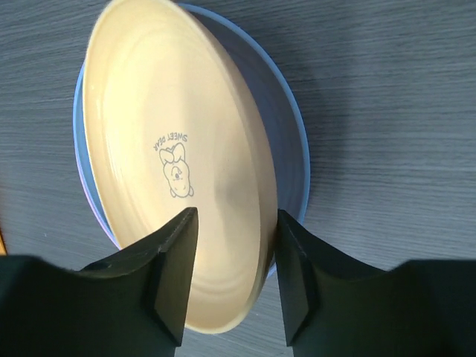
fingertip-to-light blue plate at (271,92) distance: 3 in
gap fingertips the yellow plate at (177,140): 3 in
